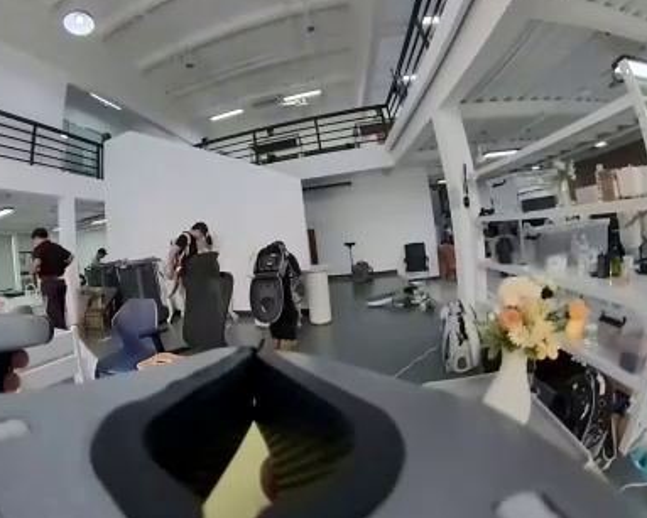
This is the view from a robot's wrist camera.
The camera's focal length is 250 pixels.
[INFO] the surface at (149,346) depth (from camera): 1.47 meters
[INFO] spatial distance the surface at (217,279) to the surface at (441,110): 2.75 meters
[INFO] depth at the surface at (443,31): 1.65 meters
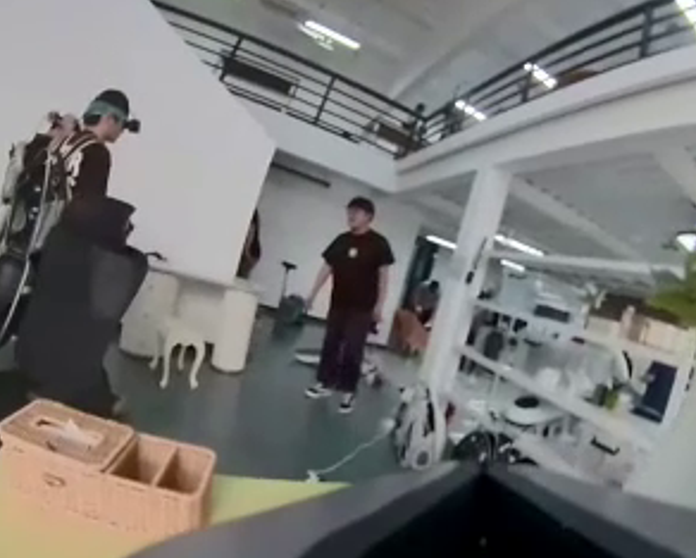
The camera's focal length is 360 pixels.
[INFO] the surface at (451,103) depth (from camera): 4.26 meters
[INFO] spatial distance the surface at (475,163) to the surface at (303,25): 4.14 meters
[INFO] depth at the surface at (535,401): 2.08 meters
